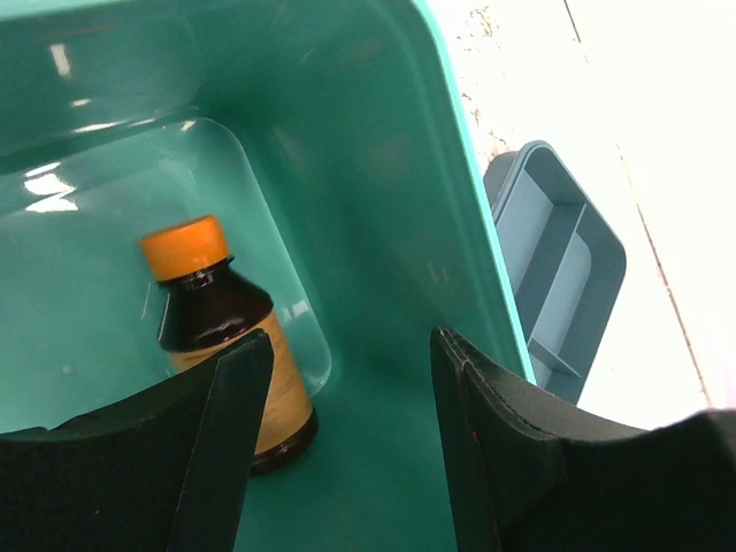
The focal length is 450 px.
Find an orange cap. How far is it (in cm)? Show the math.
Location: (190, 246)
Opposite edges: (147, 261), (223, 235)
Apparent size = sqrt((223 - 147)**2 + (261 - 235)**2) = 80 px
True size ~ 2.7 cm
Depth = focal length * true size / apparent size = 450 * 2.7 / 80 = 15.2 cm
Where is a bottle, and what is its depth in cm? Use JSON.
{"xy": [213, 309], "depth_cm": 15.8}
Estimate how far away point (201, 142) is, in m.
0.187
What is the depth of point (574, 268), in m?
0.355
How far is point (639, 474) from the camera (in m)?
0.041
